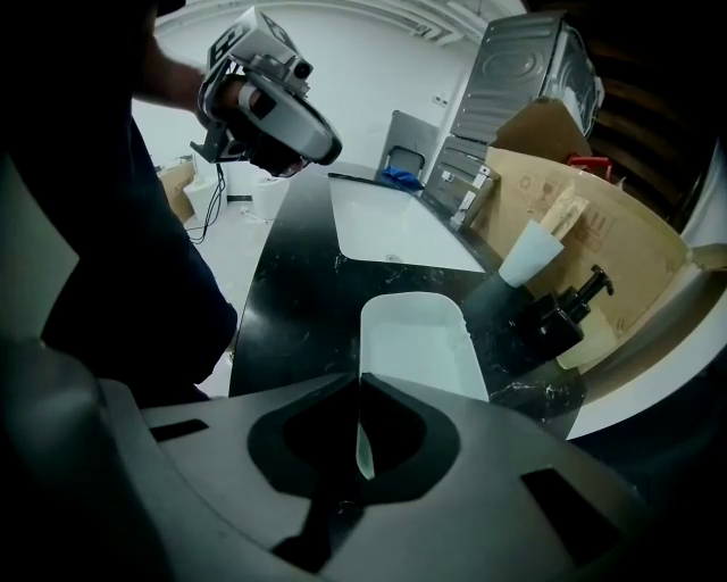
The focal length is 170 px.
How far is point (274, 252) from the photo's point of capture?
7.02 inches

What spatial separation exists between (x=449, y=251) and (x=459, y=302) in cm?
14.8

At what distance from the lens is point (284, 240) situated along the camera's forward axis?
197 millimetres

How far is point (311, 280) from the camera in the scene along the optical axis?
16.6 centimetres

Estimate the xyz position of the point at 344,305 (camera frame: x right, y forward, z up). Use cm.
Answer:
(-1.7, 15.5, -1.4)

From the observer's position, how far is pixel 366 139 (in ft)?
5.254

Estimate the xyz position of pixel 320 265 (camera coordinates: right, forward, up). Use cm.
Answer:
(-4.6, 18.3, 2.7)

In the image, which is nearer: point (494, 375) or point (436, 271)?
point (494, 375)

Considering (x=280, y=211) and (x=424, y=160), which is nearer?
(x=280, y=211)

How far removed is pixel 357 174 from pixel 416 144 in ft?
6.290

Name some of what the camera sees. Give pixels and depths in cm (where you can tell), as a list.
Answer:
- soap dish (417,340)
- white sink basin (398,233)
- black marbled counter (297,297): 14.8 cm
- black pump bottle (562,314)
- white cup (529,252)

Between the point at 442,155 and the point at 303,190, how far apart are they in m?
0.959

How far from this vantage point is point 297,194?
30.0cm

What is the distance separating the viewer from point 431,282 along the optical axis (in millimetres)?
210

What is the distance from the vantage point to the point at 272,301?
0.138m

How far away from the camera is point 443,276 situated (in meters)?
0.226

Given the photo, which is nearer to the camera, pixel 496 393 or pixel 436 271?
pixel 496 393

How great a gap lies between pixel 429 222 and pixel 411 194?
0.750 ft
